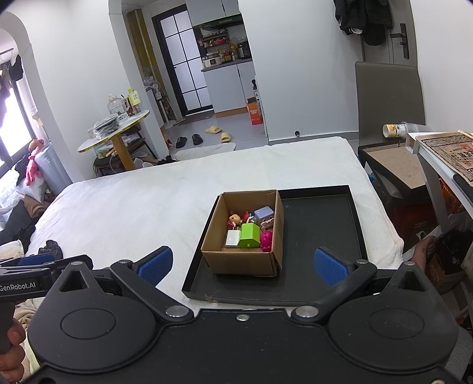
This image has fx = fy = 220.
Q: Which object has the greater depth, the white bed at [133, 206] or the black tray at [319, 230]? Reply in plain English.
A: The more distant is the white bed.
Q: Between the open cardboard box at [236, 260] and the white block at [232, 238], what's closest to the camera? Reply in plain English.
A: The open cardboard box is closest.
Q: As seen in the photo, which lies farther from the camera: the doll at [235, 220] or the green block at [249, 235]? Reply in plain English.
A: I'd go with the doll.
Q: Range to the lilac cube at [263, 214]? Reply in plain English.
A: That's 52.4 cm.
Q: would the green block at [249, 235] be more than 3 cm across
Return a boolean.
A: True
